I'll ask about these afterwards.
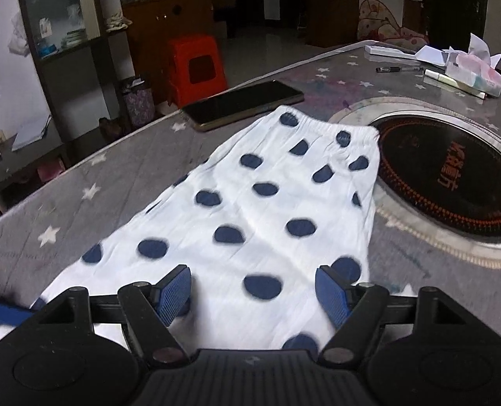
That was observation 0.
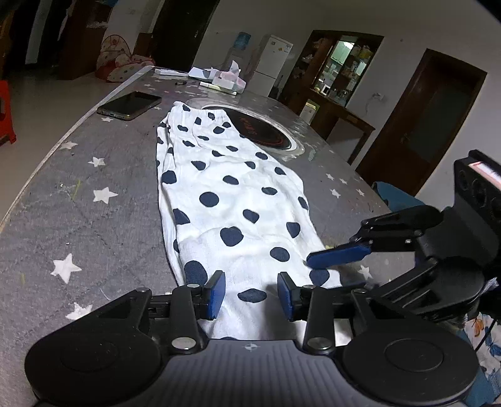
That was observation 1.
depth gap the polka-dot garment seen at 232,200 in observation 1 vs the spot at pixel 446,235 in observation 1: 0.105 m
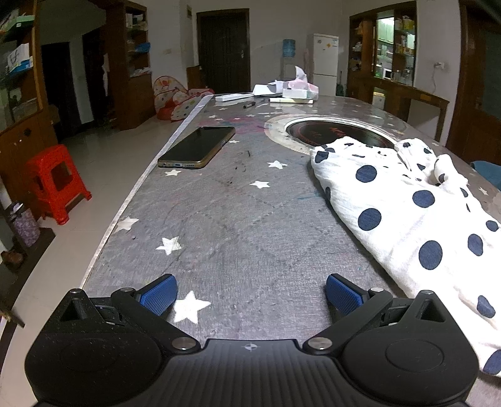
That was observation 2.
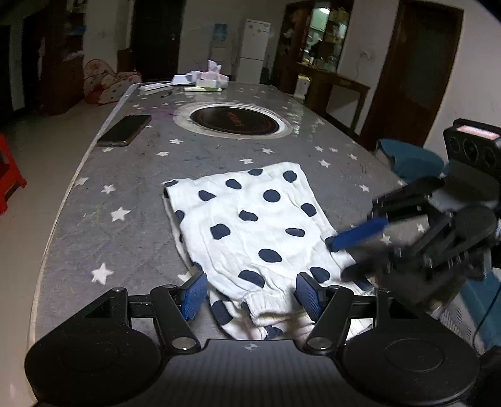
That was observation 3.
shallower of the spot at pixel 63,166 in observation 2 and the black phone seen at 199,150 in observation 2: the black phone seen at 199,150 in observation 2
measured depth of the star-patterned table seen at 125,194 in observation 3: 0.288 m
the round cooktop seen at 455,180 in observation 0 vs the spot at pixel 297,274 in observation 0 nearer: the spot at pixel 297,274 in observation 0
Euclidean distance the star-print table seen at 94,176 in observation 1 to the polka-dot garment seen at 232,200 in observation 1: 0.159 m
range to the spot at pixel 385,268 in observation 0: 0.185 m
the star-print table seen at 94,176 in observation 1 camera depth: 0.208 m
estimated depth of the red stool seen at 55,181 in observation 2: 1.169 m
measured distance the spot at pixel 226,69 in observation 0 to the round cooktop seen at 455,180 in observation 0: 2.745 m
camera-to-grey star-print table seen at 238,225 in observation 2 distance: 0.208 m
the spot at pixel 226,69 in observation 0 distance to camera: 2.631 m
